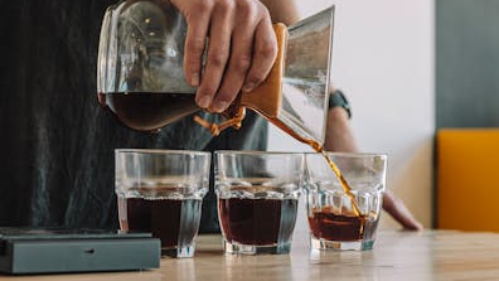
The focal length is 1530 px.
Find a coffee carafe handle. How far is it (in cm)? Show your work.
Position in the image: (271, 83)
Edge pixels: (261, 114), (285, 25)
Apparent size = sqrt((285 - 261)**2 + (114 - 25)**2) = 92 px
True size ~ 8.2 cm
Distance from the camera = focal length * true size / apparent size = 1530 * 8.2 / 92 = 136.4 cm
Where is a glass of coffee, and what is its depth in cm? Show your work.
Position in the image: (163, 195)
Edge pixels: (145, 149), (185, 257)
Apparent size = sqrt((185 - 145)**2 + (257 - 149)**2) = 115 px
True size ~ 10.4 cm
Distance from the camera = focal length * true size / apparent size = 1530 * 10.4 / 115 = 138.4 cm
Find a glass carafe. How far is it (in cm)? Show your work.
Position in the image: (168, 91)
Edge pixels: (100, 58), (326, 83)
Apparent size = sqrt((326 - 100)**2 + (83 - 58)**2) = 227 px
True size ~ 20.6 cm
Distance from the camera = focal length * true size / apparent size = 1530 * 20.6 / 227 = 138.8 cm
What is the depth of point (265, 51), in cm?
134.8
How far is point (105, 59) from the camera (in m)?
1.383
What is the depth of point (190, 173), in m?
1.377
